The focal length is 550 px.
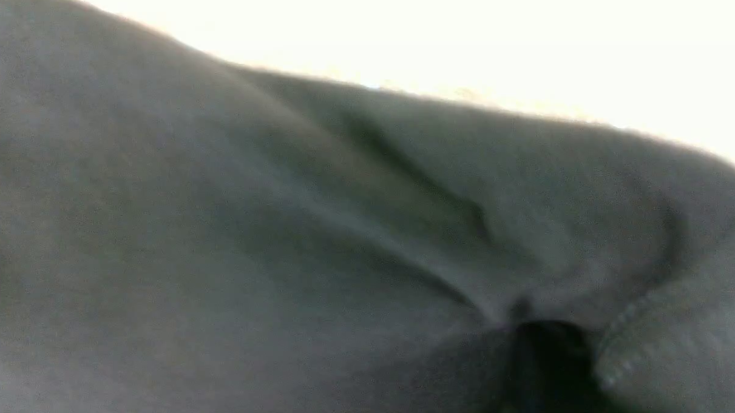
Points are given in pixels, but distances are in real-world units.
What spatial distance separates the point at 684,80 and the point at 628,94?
10mm

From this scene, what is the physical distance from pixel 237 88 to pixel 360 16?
29 mm

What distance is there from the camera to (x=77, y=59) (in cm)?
10.7

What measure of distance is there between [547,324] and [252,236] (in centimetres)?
6.2

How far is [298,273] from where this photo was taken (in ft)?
0.381

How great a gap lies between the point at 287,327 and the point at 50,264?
0.050 metres

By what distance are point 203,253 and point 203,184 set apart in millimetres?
15

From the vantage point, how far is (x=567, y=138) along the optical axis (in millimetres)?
108

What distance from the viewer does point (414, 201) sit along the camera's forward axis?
0.365 ft

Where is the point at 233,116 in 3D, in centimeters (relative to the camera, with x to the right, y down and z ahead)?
(-2.6, -1.8, 11.0)

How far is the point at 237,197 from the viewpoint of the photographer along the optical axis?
0.375ft

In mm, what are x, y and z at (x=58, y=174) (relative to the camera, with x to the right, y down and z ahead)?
(-62, -6, 113)

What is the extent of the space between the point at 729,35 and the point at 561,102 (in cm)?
3.1

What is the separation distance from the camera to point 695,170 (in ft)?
0.347

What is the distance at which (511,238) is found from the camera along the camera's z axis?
0.110m

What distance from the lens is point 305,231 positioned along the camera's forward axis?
115mm

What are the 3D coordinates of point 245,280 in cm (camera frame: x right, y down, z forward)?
(-2.6, 1.6, 11.7)

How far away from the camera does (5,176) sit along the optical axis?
0.367ft
